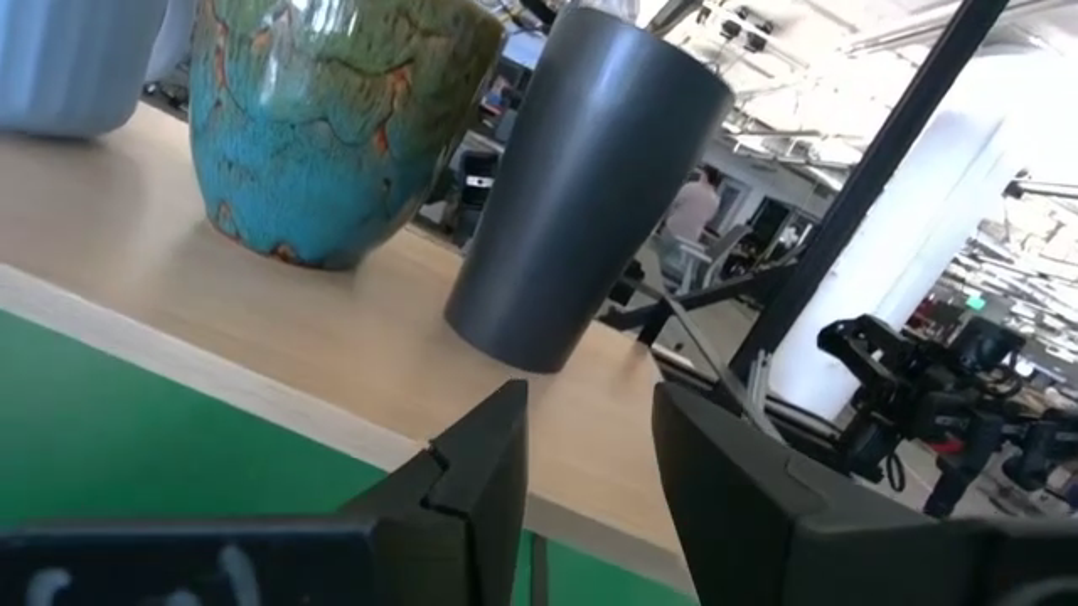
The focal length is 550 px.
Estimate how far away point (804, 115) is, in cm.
419.9
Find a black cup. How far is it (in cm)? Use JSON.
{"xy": [581, 187], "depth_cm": 20.5}
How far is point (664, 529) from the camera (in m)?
0.169
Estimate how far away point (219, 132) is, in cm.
20.3
